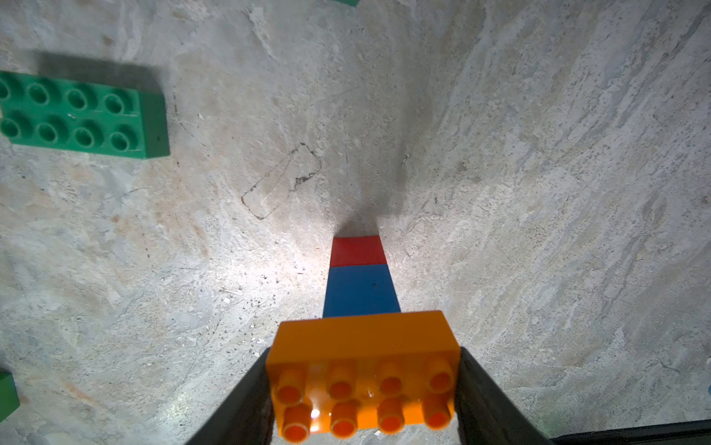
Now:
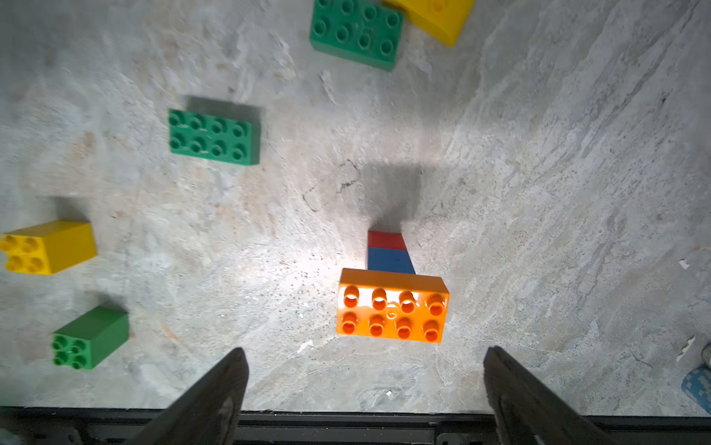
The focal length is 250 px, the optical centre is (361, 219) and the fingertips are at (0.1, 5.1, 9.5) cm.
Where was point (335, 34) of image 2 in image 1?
out of view
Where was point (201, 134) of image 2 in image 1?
[56, 112]
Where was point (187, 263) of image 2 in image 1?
[85, 302]
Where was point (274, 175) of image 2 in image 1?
[196, 171]
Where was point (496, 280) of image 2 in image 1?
[505, 290]
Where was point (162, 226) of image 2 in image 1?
[36, 253]
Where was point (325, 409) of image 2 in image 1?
out of view
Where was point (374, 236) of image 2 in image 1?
[339, 248]
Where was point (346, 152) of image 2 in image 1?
[298, 132]
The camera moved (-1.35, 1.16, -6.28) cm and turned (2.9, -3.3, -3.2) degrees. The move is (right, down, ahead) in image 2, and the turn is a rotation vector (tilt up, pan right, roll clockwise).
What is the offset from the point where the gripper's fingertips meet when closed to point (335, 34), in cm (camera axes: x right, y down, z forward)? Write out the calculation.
Match in image 1: out of view, so can't triangulate
Estimated depth ≈ 17.9 cm
Right of the camera ≈ -1.9 cm
Down from the camera ≈ -12.4 cm
From the fingertips = (right, down, depth) - fingertips = (-1.9, -12.4, 17.9) - (0.1, 5.1, 9.5) = (-2.0, -17.5, 8.4) cm
Between the fingers? no
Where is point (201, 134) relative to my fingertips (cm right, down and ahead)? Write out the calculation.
Match in image 1: (56, 112)
Lens distortion: small
Corrected for the turn = (56, 112) rotated by (-2.9, 3.3, 3.2) degrees = (101, 118)
Shift in x = 101 - 201 = -100 px
Pixels from centre = 101 - 361 = -260 px
Depth = (focal length * move right - pixels from centre * move ahead) / shift = (250 * (-1.35) - (-260) * (-6.28)) / (-100) = (-337.5 - 1632.8) / (-100) = -1970.3 / (-100) = 19.7 cm
Right of the camera ≈ -12.7 cm
Down from the camera ≈ -6.2 cm
From the fingertips = (right, down, depth) - fingertips = (-12.7, -6.2, 19.7) - (0.1, 5.1, 9.5) = (-12.8, -11.3, 10.2) cm
Between the fingers? no
